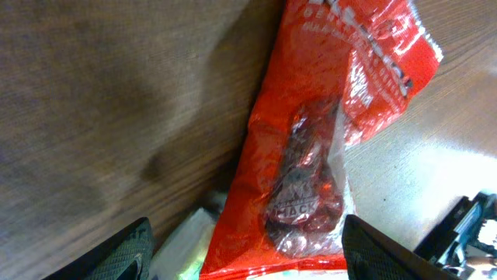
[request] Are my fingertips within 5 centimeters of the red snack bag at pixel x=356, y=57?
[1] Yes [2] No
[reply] 2
